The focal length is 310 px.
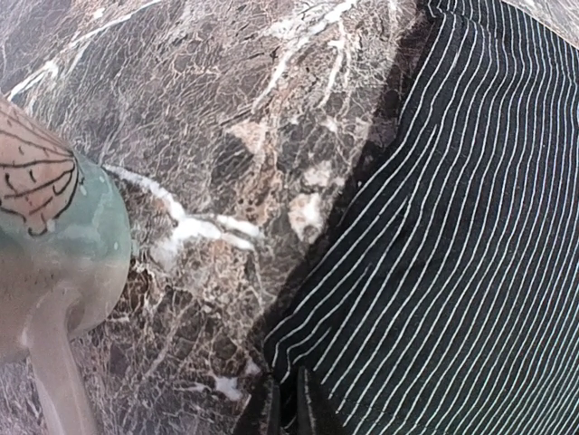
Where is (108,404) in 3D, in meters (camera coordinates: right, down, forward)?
(-0.071, 0.075, 0.097)

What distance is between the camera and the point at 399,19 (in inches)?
4.58

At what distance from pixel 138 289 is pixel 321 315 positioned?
0.066 m

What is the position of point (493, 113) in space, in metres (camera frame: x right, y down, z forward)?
(0.087, -0.043, 0.102)

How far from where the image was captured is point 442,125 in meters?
0.103

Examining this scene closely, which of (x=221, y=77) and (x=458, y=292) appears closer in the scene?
(x=458, y=292)

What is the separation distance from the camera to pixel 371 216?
10.1 cm

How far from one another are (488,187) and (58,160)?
0.140 meters

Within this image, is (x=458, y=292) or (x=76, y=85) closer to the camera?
(x=458, y=292)

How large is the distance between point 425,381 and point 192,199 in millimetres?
105

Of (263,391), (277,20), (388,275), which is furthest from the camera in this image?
(277,20)

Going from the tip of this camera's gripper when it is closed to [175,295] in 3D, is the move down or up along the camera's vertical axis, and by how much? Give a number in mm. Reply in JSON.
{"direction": "up", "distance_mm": 27}

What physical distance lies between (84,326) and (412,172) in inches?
4.96

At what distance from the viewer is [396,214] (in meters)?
0.100

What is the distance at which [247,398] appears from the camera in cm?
9.6

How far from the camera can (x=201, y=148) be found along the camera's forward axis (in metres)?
0.110

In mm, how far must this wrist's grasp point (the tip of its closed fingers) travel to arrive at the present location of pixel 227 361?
23

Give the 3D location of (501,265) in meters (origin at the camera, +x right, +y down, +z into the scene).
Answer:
(0.081, 0.017, 0.094)

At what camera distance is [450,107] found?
0.104 meters

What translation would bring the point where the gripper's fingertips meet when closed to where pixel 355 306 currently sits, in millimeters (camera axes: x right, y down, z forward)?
(21, -26, 4)

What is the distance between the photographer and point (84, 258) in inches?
2.97

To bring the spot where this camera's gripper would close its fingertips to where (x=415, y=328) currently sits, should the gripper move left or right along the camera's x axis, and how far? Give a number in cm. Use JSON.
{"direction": "right", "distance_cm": 4.3}

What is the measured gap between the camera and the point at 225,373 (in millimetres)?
98

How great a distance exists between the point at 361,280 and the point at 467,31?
124mm

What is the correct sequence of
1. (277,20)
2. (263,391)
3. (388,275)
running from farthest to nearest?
(277,20)
(388,275)
(263,391)

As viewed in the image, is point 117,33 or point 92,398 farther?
point 117,33
